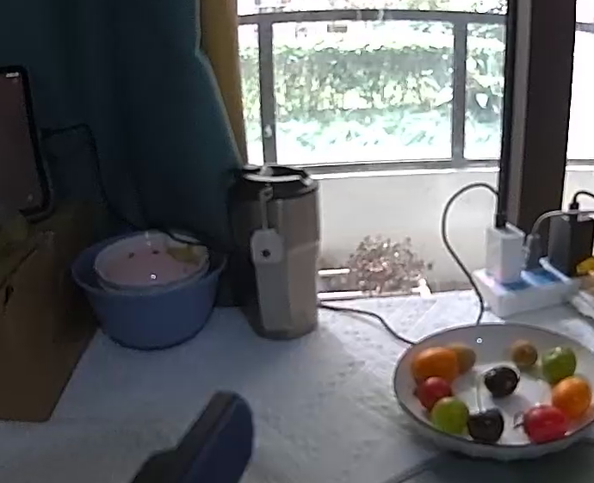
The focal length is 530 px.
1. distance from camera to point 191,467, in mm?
92 mm
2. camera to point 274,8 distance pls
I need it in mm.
1834 mm
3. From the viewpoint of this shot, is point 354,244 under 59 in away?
No
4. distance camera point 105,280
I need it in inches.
19.0 in
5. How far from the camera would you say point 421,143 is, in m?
2.074 m
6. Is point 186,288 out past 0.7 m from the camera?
No
